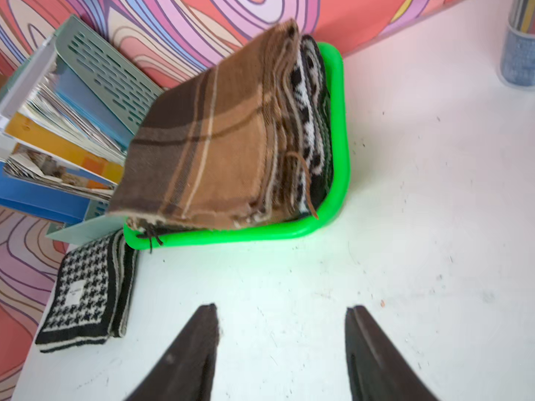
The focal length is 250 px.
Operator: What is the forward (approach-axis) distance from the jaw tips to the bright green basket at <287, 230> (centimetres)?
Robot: I'd say 14.5 centimetres.
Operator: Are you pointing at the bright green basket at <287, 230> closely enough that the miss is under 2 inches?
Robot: No.
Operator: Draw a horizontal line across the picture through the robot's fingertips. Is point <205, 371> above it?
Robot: No.
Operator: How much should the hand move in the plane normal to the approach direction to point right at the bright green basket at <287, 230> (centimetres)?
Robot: Move 0.1 centimetres to the left and 7.2 centimetres down.
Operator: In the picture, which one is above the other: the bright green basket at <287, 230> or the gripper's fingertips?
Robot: The bright green basket at <287, 230> appears above the gripper's fingertips in the picture.
